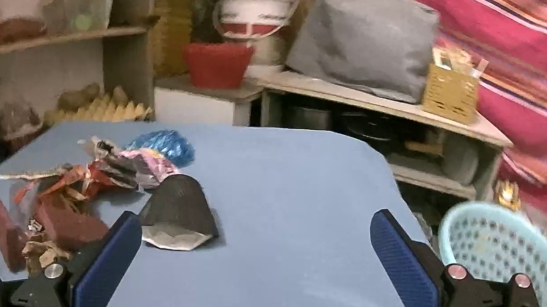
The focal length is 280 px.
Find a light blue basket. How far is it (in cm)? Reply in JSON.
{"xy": [473, 226], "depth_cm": 32.3}
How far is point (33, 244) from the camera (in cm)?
19.2
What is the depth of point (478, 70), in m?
0.569
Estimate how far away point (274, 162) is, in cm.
46.8
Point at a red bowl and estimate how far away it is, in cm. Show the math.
Location: (220, 66)
Opposite edges: (187, 66), (247, 66)
Size in the image = 247 - 187 = 60 px
Real size ≈ 18.1 cm
Depth = focal length · real size / size in the image = 280 · 18.1 / 60 = 84.5 cm
